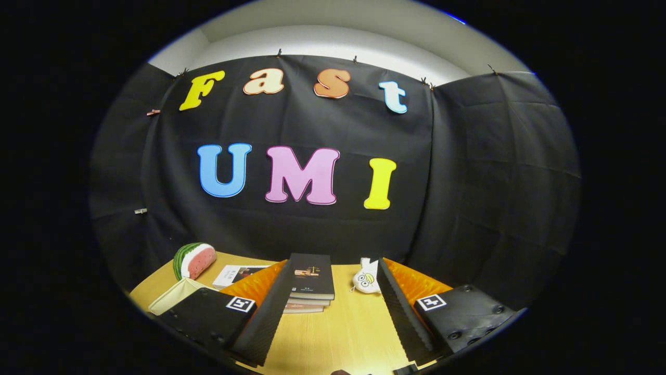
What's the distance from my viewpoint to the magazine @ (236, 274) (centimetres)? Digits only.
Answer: 51.2
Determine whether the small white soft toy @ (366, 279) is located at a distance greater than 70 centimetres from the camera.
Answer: No
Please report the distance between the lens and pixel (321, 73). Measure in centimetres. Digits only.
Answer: 74.3
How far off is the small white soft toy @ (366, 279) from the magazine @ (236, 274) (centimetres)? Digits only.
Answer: 50.8
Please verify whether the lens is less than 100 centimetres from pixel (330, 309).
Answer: Yes
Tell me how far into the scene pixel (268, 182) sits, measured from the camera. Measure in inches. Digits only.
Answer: 31.4
